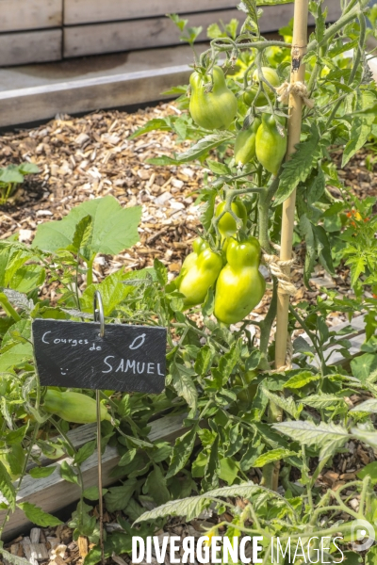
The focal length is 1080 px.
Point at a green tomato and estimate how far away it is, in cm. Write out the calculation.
Position in the image: (239, 282)
Edge pixels: (228, 324), (251, 236)
Apparent span = sqrt((251 - 228)^2 + (324 - 236)^2) = 91 px
True span: about 9.3 cm
Depth = focal length * true span / apparent span = 1080 * 9.3 / 91 = 110.4 cm
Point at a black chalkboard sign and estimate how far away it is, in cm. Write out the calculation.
Position in the image: (100, 356)
Edge pixels: (34, 347), (165, 363)
Apparent span = sqrt((165 - 34)^2 + (363 - 347)^2) = 132 px
True span: about 12.6 cm
Depth = focal length * true span / apparent span = 1080 * 12.6 / 132 = 103.1 cm
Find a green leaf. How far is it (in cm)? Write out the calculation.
Position in the image: (204, 501)
Edge pixels: (135, 522), (280, 495)
Apparent span = sqrt((280 - 135)^2 + (522 - 495)^2) = 147 px
True span: about 13.8 cm
Depth = focal length * true span / apparent span = 1080 * 13.8 / 147 = 101.4 cm
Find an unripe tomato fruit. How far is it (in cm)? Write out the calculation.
Position in the image: (212, 101)
Edge pixels: (205, 74), (219, 128)
Apparent span = sqrt((219 - 205)^2 + (128 - 74)^2) = 56 px
True span: about 5.5 cm
Depth = focal length * true span / apparent span = 1080 * 5.5 / 56 = 106.1 cm
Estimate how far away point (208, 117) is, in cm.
109.2
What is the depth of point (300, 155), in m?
1.06
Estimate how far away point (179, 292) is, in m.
1.16
